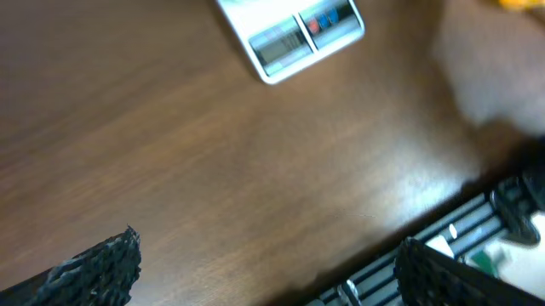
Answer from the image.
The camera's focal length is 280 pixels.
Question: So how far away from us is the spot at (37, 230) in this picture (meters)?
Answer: 0.337 meters

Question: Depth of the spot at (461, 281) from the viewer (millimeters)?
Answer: 69 millimeters

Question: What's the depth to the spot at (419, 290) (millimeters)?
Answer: 88 millimeters

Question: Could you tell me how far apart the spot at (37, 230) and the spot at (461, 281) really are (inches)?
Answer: 17.2 inches

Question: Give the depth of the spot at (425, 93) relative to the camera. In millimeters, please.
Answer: 376 millimeters

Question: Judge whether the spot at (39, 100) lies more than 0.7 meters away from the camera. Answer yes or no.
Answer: No

